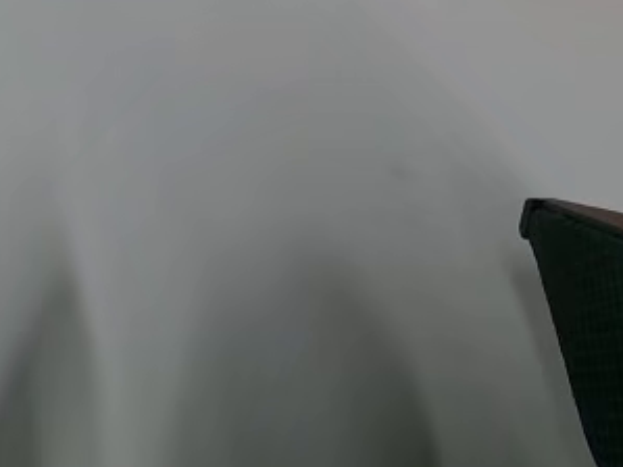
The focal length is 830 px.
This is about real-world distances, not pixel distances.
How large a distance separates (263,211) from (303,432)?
0.04 metres

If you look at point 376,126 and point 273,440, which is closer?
point 273,440

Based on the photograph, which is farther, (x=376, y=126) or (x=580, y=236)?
(x=376, y=126)

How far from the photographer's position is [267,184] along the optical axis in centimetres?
13.5

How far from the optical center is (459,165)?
0.454 ft

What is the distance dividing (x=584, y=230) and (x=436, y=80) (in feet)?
0.20

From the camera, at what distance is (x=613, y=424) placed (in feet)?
0.29

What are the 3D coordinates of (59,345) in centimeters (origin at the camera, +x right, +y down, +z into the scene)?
(-3.6, 1.6, 11.6)

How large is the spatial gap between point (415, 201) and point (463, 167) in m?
0.01

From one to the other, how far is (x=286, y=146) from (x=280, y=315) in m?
0.03

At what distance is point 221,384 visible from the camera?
0.370 feet

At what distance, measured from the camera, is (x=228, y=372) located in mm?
114

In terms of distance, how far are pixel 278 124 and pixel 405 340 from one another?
4.7 cm

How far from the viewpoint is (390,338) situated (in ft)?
0.38

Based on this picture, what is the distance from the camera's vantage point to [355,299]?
0.12m

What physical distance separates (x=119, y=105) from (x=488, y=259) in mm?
69

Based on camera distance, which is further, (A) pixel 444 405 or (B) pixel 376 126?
(B) pixel 376 126

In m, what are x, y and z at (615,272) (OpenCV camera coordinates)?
(0.030, 0.004, 0.089)

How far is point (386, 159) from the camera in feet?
0.46

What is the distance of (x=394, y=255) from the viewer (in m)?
0.13

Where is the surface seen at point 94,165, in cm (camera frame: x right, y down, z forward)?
(-3.7, -1.2, 13.7)
